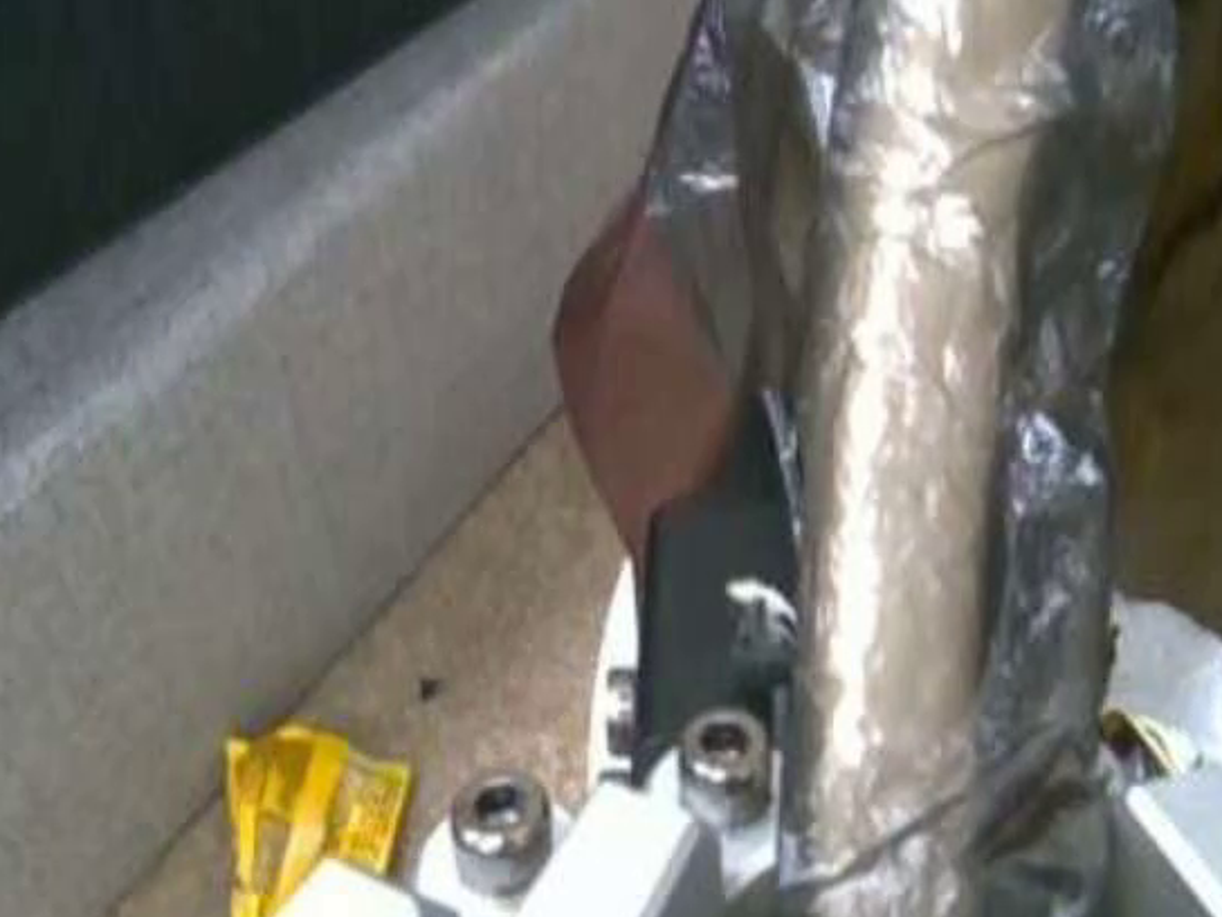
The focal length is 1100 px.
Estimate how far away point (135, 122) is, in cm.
28.6
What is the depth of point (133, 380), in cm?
29.7
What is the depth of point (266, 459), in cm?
35.1
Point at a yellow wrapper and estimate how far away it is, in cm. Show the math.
Location: (308, 799)
Endpoints: (235, 839), (399, 832)
Size in pixels = √((399 - 235)² + (839 - 832)²) = 164 px
True size ≈ 5.9 cm
Distance from the camera = focal length · true size / size in pixels = 1100 · 5.9 / 164 = 39.6 cm
